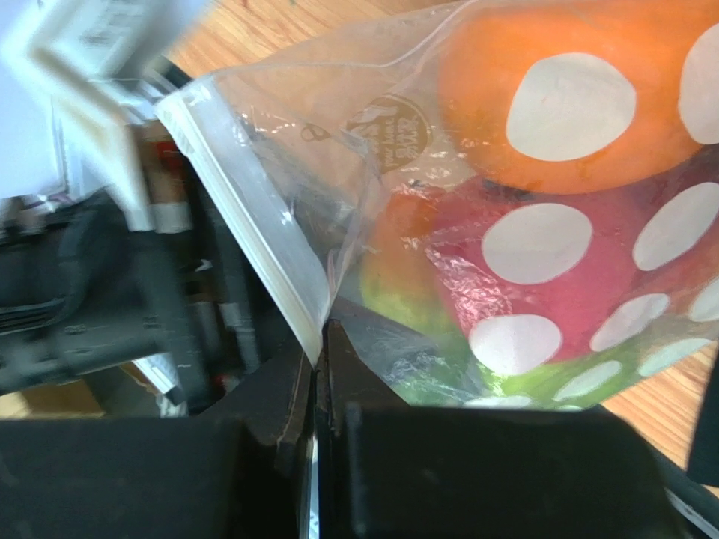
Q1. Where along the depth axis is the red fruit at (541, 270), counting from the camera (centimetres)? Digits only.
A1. 17.2

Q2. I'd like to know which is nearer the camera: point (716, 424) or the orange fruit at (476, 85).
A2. orange fruit at (476, 85)

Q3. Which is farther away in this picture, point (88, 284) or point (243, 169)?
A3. point (88, 284)

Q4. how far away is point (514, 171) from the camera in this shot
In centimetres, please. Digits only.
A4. 16.3

